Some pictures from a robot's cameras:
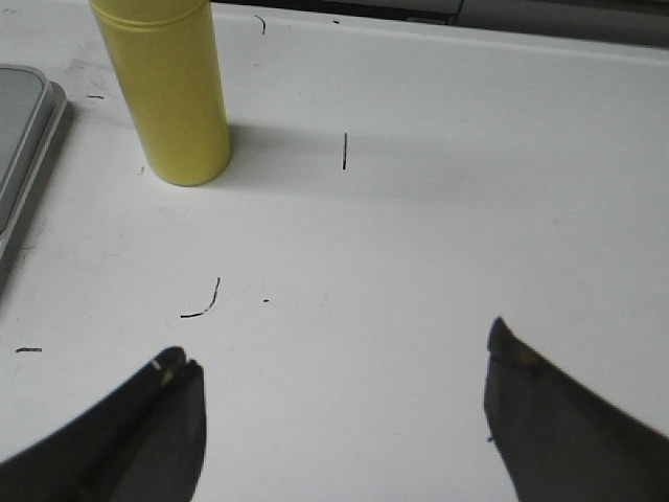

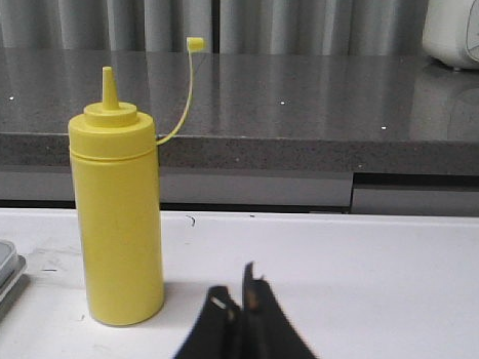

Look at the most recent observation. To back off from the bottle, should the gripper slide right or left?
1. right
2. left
1.
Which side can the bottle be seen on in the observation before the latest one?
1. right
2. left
2.
